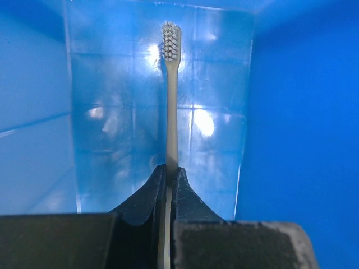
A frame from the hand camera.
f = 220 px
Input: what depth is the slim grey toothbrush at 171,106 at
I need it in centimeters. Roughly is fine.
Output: around 13 centimeters
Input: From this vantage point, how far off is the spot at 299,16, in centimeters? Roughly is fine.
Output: around 11 centimeters
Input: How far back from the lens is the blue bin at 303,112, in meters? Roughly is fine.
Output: around 0.10 meters
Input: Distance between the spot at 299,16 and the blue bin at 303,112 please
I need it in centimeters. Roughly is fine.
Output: around 5 centimeters
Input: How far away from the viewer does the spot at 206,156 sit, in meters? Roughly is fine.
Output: around 0.17 meters
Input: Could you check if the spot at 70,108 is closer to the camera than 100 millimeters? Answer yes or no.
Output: no
